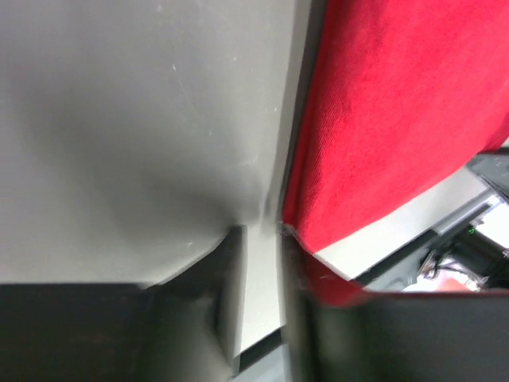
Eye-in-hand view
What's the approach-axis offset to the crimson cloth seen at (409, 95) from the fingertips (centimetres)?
About 5.4cm.

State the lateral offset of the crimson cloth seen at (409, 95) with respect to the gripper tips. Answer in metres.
Right by 0.073m.

